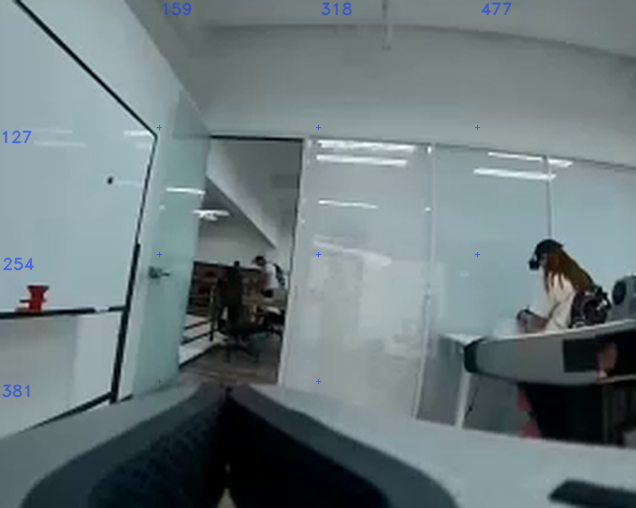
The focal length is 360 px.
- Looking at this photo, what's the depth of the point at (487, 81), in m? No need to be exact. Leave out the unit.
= 3.2
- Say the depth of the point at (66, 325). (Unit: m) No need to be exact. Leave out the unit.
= 1.5
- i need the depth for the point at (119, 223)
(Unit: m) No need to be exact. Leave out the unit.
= 1.4
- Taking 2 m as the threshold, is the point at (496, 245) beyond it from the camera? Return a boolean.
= True
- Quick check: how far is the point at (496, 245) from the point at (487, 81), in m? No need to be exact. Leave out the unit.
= 1.5
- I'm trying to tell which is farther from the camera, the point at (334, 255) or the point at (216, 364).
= point at (216, 364)
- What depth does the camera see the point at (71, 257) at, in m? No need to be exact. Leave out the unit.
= 1.1
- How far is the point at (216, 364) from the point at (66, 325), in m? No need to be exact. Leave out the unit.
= 2.7
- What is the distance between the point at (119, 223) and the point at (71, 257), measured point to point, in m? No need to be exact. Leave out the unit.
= 0.3
